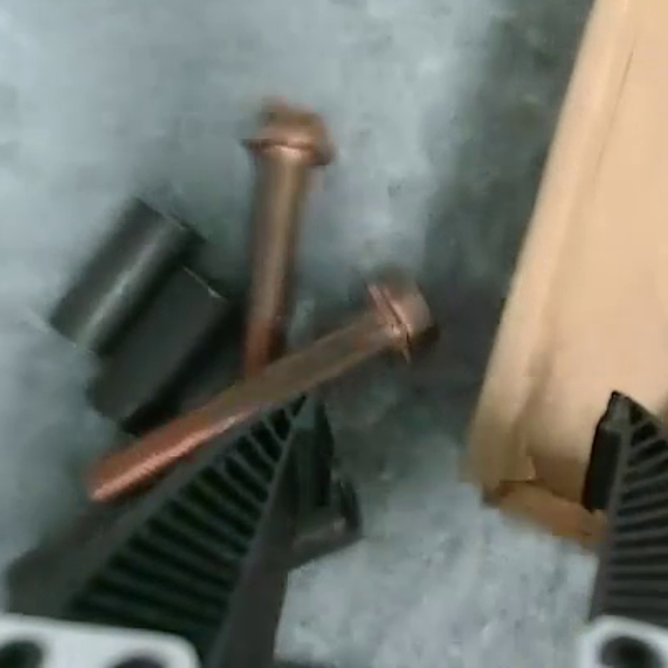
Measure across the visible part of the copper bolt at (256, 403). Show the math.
Actual size ≈ 7.3 cm
Opposite edges: (110, 498), (422, 298)
Size in the image = √((422 - 110)² + (498 - 298)²) = 371 px
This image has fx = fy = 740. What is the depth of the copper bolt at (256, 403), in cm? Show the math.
Depth = focal length · actual size / size in the image = 740 · 7.3 / 371 = 14.6 cm
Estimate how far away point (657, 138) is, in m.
0.157
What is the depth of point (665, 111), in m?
0.158
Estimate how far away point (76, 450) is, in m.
0.166
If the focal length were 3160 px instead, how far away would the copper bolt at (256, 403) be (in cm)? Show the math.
Depth = focal length · actual size / size in the image = 3160 · 7.3 / 371 = 62.2 cm
